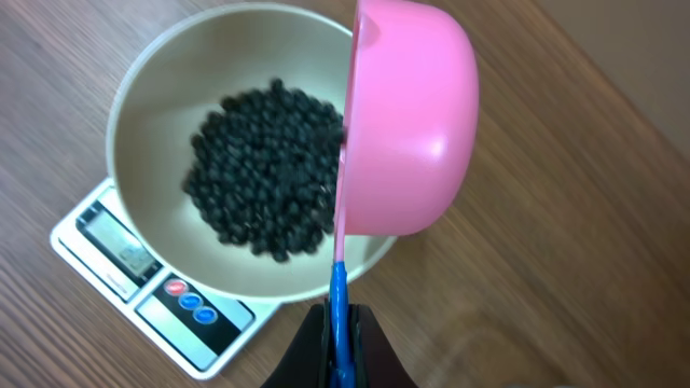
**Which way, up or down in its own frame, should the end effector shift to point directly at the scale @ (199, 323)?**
Down.

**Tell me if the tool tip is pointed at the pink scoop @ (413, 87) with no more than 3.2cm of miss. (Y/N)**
N.

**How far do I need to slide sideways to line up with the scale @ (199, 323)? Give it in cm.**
Left: 10.2cm.

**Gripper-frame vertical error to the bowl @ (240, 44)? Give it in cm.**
Up: 6.5cm.

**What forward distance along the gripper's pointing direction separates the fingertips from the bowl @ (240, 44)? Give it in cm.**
About 16.5cm.

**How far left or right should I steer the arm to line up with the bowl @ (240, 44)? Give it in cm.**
Left: 6.4cm.

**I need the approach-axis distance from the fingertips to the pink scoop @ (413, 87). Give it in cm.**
About 2.6cm.

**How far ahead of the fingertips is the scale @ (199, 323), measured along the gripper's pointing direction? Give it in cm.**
About 11.4cm.

